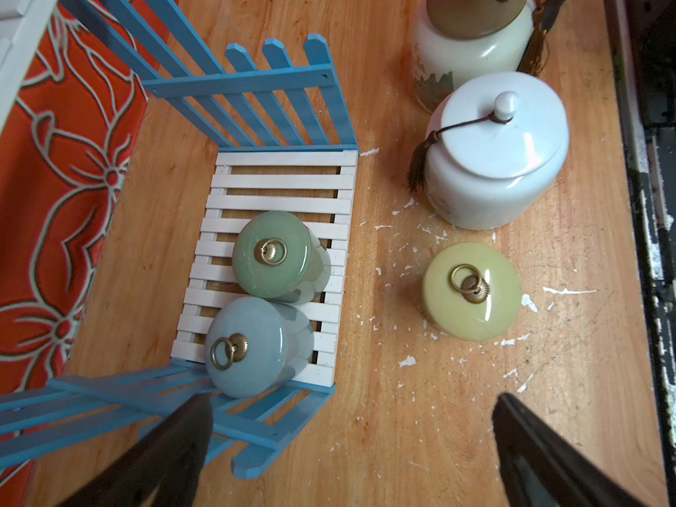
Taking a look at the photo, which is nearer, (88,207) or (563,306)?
(563,306)

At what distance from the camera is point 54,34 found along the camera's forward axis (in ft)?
1.31

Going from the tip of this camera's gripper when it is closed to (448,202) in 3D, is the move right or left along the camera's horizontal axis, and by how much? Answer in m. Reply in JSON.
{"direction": "right", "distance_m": 0.107}

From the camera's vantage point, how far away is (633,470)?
0.25 meters

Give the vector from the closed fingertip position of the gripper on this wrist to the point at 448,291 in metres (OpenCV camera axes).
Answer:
(0.090, -0.018, 0.140)

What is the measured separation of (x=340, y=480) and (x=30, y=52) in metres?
0.39

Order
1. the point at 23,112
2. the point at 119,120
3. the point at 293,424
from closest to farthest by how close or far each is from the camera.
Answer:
1. the point at 293,424
2. the point at 23,112
3. the point at 119,120

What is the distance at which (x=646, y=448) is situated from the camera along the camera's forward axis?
0.830 feet

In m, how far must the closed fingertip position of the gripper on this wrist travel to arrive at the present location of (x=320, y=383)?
0.24

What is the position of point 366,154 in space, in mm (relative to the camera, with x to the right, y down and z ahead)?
(40, -129, 386)

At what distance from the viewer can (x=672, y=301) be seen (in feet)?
0.89

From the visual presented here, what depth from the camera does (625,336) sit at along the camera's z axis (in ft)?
0.90

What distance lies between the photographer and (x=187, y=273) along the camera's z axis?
16.21 inches

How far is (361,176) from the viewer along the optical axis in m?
0.38

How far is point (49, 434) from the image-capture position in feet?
0.57

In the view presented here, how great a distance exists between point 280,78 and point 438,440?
37.6 cm

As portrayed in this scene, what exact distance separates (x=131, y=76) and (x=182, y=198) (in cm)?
25.2

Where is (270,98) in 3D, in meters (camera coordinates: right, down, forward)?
(-0.073, -0.158, 0.306)

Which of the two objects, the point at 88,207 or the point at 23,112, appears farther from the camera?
the point at 88,207

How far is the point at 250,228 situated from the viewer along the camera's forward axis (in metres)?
0.28

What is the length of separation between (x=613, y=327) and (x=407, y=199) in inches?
9.67

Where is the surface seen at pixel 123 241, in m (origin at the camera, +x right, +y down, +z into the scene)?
(-0.331, -0.018, 0.450)

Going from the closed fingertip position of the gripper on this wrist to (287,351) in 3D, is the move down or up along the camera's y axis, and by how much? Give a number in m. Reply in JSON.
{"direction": "down", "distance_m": 0.033}

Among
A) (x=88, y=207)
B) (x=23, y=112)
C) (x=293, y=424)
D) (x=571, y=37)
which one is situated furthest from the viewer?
(x=88, y=207)

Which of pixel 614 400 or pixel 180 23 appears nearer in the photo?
pixel 180 23

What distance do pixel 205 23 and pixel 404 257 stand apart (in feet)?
1.80

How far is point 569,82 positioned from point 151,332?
2.067 feet
